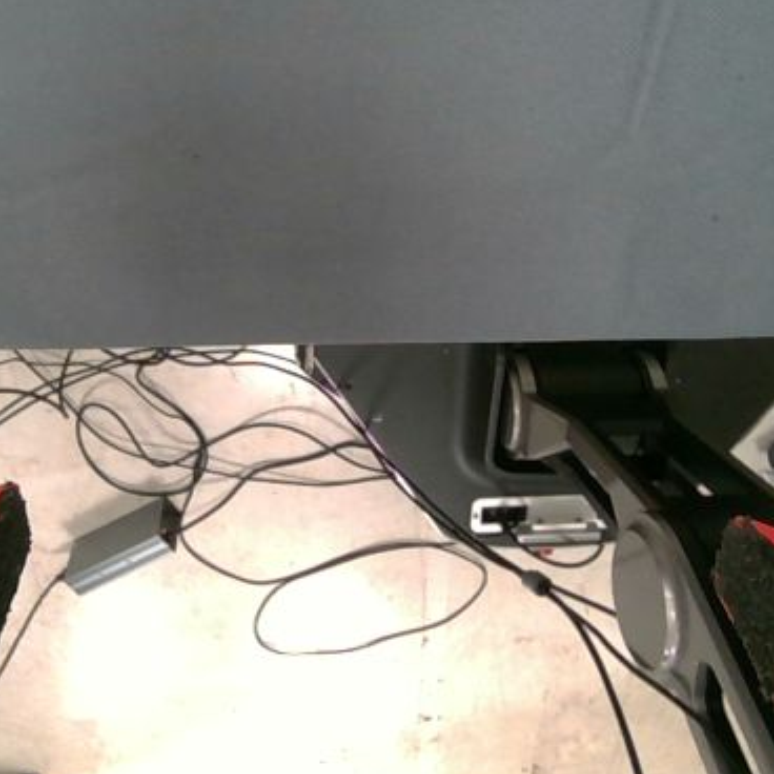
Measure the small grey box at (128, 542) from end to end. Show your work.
Real size ≈ 21.4 cm
Edge pixels: (66, 574), (179, 517)
Size in the image = √((179 - 66)² + (574 - 517)²) = 127 px
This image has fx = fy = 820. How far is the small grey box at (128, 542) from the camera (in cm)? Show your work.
Distance from the camera = focal length · real size / size in the image = 820 · 21.4 / 127 = 138.2 cm
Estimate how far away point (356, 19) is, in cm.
21.7
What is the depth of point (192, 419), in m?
1.317
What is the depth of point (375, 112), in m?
0.230
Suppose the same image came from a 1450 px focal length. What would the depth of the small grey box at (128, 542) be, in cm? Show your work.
Distance from the camera = focal length · real size / size in the image = 1450 · 21.4 / 127 = 244.3 cm
